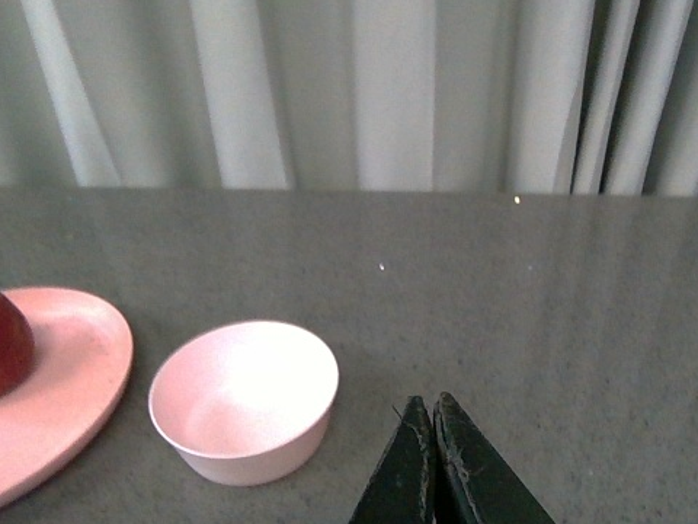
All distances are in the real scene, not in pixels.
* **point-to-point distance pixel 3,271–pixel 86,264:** 8.1 centimeters
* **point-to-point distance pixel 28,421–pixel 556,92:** 57.1 centimeters
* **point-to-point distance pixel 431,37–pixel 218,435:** 44.9 centimeters
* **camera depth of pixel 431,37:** 60.9 centimeters
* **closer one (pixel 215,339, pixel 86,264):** Pixel 215,339
